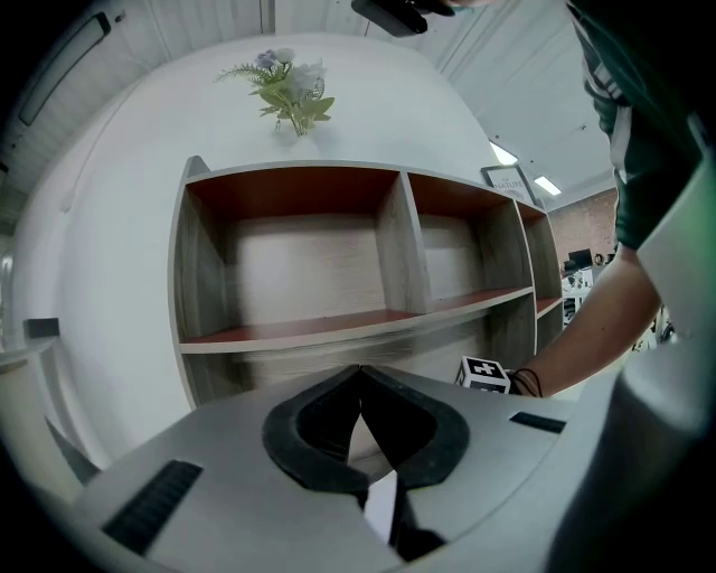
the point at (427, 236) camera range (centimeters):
37.3
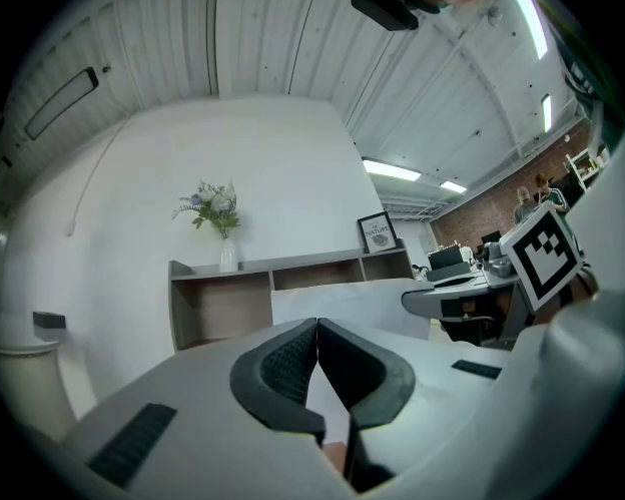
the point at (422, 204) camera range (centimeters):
385.4
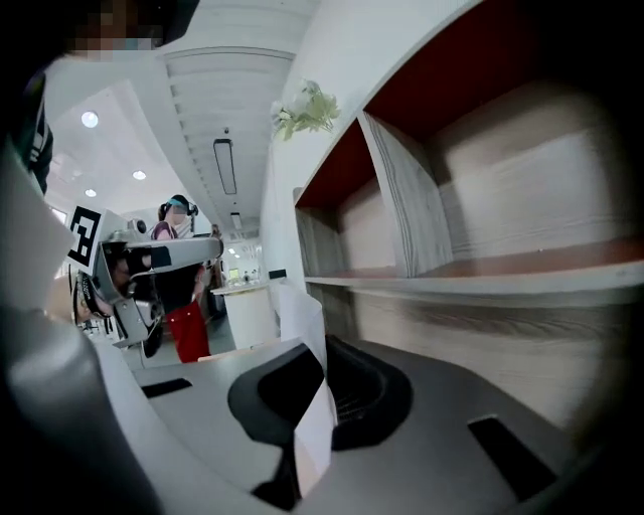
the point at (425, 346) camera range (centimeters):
23.9
